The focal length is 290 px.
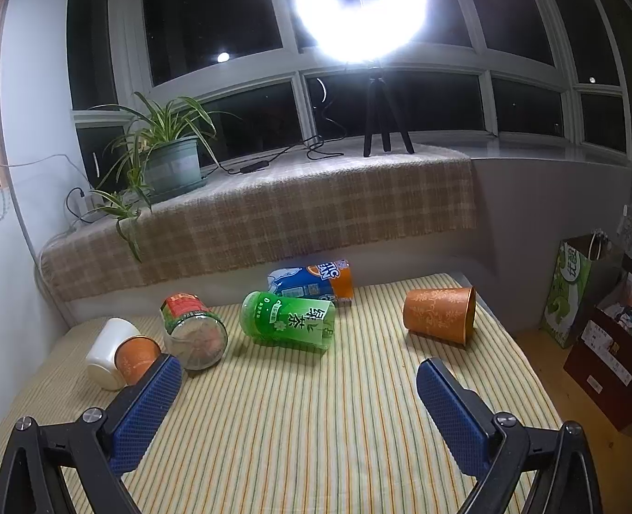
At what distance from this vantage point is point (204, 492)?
18.5 cm

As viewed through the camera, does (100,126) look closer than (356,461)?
No

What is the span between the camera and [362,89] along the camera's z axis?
108.0cm

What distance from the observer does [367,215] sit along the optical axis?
46.2cm

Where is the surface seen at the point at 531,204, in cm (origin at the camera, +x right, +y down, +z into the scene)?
(45.9, -11.6, 46.6)

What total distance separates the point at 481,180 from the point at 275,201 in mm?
372

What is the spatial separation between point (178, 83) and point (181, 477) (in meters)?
1.332

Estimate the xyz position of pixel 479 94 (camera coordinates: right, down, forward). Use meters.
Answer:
(0.835, -0.826, 1.083)

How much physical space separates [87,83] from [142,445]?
139.8cm

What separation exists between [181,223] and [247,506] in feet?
1.401

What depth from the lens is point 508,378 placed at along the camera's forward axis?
0.249 meters

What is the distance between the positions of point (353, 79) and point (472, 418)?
1292mm

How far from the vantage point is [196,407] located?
11.35 inches

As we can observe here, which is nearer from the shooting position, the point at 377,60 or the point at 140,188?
the point at 140,188

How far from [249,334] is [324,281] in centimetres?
13.3

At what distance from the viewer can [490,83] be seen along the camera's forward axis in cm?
101.7

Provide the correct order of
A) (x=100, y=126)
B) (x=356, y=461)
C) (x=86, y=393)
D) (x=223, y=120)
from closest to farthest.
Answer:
(x=356, y=461)
(x=86, y=393)
(x=100, y=126)
(x=223, y=120)

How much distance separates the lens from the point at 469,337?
1.067 ft

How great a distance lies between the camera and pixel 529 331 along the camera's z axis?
58.4 cm

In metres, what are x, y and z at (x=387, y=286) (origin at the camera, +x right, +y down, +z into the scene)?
(0.124, 0.049, 0.477)

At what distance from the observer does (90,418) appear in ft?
0.179

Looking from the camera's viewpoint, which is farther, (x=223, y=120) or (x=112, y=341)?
(x=223, y=120)

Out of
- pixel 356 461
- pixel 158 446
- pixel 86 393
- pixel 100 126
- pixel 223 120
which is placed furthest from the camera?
pixel 223 120
